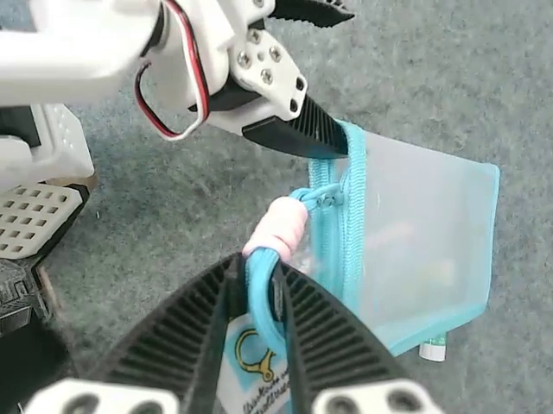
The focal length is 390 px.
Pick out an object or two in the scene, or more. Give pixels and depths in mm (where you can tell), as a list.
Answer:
- zipper slider (324, 197): 182 mm
- teal pull cord (260, 297)
- pale blue see-through pouch (423, 234)

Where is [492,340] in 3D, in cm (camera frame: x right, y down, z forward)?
(17.9, 11.5, 33.8)

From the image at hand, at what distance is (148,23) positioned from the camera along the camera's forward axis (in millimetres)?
119

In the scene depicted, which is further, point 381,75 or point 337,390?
point 381,75

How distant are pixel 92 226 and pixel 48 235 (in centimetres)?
2.8

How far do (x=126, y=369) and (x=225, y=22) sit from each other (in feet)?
0.335

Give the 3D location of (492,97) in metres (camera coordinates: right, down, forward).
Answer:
(0.191, -0.101, 0.359)

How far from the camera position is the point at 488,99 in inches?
14.08

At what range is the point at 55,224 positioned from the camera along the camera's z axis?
0.871ft

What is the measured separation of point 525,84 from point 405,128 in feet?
0.441

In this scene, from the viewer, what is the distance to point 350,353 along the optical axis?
0.089 m

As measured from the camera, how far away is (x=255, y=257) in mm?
130

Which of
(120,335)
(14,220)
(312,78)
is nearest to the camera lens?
(14,220)

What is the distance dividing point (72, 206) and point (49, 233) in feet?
0.074

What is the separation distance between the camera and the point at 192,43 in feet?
0.399

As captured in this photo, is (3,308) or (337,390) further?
(3,308)

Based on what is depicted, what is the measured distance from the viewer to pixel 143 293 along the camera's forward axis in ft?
0.935

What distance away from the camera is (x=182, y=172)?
0.970 feet
